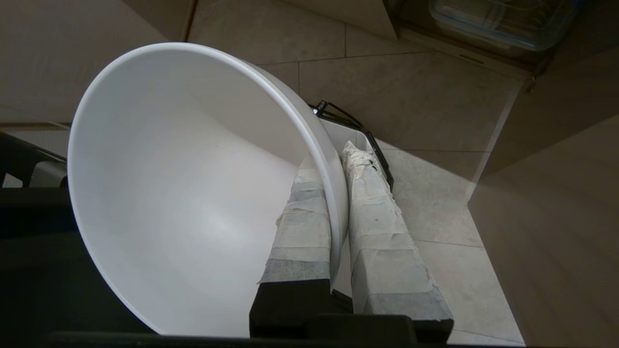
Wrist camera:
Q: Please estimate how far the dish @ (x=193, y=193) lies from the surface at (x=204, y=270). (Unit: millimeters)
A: It's about 42 millimeters.
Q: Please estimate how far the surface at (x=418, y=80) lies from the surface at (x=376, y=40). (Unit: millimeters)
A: It's about 205 millimeters.
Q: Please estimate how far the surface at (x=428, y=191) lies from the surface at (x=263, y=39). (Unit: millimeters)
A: It's about 869 millimeters.
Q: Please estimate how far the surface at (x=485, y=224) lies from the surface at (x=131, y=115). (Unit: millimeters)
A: It's about 804 millimeters.
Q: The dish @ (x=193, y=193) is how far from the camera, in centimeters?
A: I'd estimate 17.2 centimeters.
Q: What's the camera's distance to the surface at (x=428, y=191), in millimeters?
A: The camera is 1115 millimeters from the surface at (x=428, y=191).
